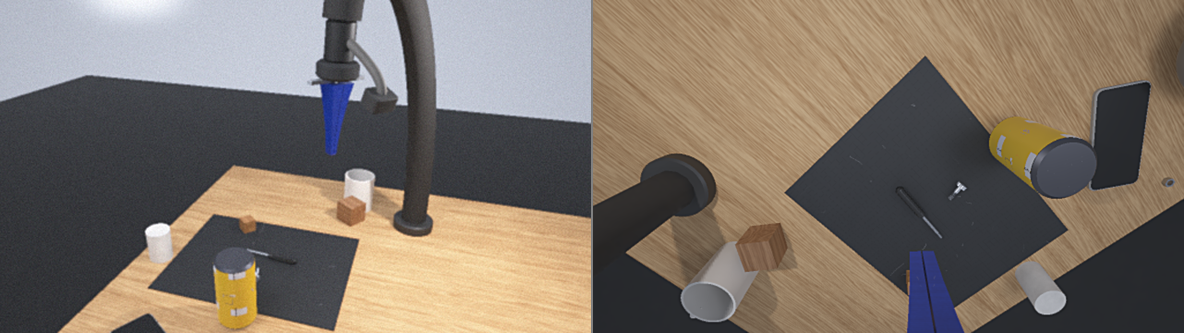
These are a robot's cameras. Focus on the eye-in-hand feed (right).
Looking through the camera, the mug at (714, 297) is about 41 centimetres away.
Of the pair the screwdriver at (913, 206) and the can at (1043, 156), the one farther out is the screwdriver.
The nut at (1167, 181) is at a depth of 41 centimetres.
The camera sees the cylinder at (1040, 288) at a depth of 41 centimetres.
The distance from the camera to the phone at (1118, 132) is 38 centimetres.
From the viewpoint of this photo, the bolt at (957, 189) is 40 centimetres away.
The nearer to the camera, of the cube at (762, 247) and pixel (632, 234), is pixel (632, 234).
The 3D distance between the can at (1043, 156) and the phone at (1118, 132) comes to 21 centimetres.
